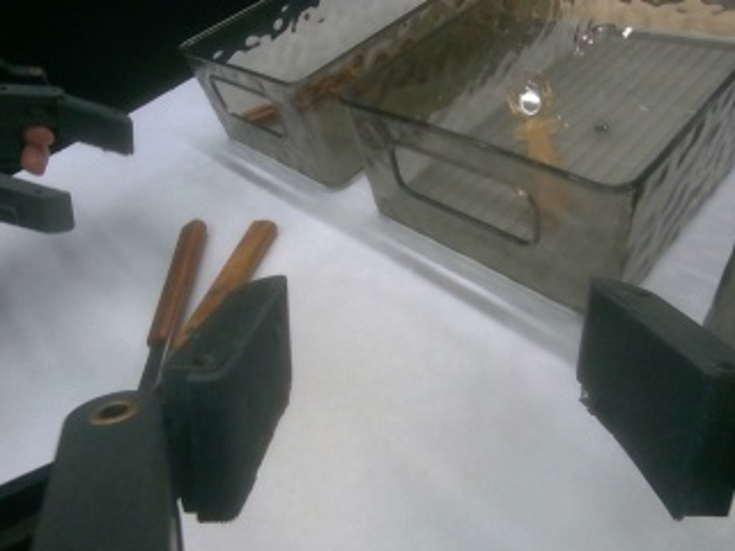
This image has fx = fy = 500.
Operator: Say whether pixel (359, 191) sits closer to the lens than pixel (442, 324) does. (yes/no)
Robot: no
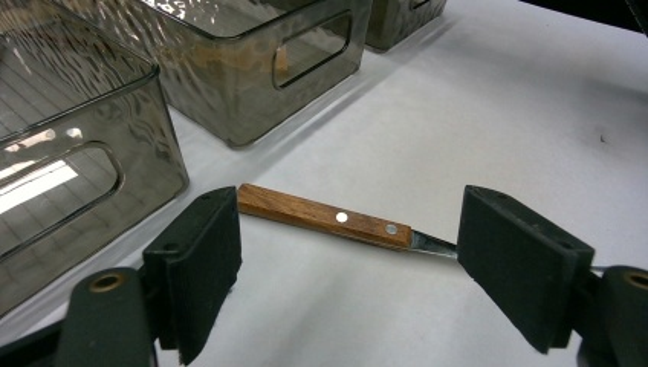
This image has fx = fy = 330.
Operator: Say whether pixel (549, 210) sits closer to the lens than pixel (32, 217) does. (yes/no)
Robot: no
